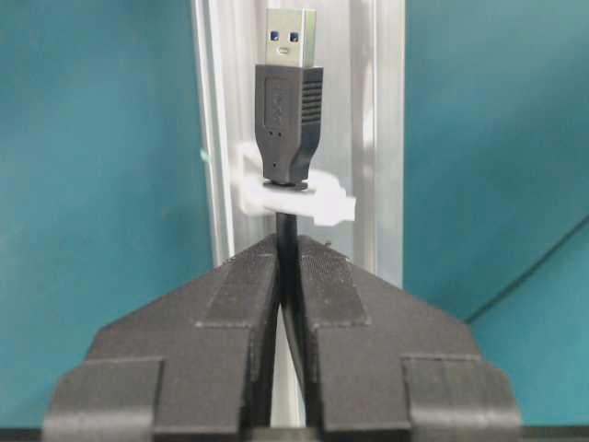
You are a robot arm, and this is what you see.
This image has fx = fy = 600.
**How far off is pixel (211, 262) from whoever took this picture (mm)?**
210

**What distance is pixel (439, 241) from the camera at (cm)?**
24.3

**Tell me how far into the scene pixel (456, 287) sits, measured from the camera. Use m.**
0.252

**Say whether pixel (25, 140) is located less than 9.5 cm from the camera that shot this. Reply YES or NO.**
NO

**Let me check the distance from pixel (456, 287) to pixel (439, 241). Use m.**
0.023

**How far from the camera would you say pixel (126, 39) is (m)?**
0.182

